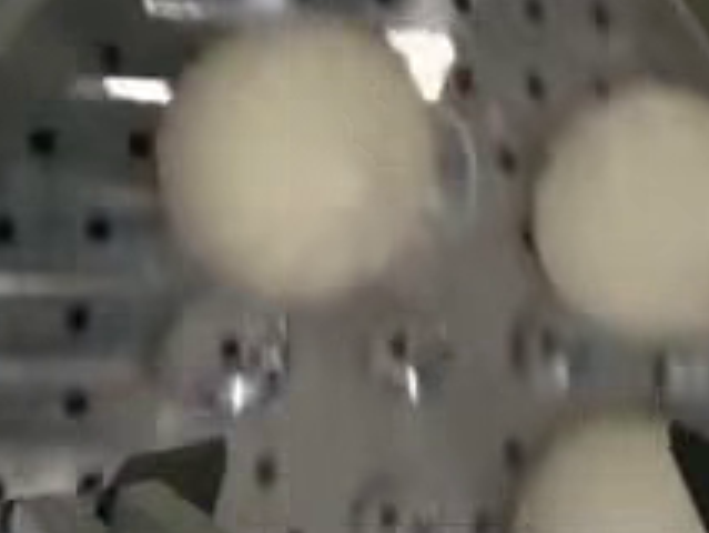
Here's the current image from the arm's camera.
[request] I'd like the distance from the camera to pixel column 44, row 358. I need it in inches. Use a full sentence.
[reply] Seen from the camera, pixel column 44, row 358 lies at a depth of 11.5 inches.
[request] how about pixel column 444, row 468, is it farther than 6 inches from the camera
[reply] Yes.
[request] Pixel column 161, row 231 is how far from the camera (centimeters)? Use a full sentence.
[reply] Along the camera's viewing axis, pixel column 161, row 231 is 29.9 centimeters out.
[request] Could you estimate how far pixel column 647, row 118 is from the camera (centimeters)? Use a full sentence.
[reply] Seen from the camera, pixel column 647, row 118 lies at a depth of 31.7 centimeters.
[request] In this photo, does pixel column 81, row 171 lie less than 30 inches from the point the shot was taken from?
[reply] Yes.
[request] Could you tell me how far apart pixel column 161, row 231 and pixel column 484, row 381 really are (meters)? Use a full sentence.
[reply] The Euclidean distance from pixel column 161, row 231 to pixel column 484, row 381 measures 0.110 meters.
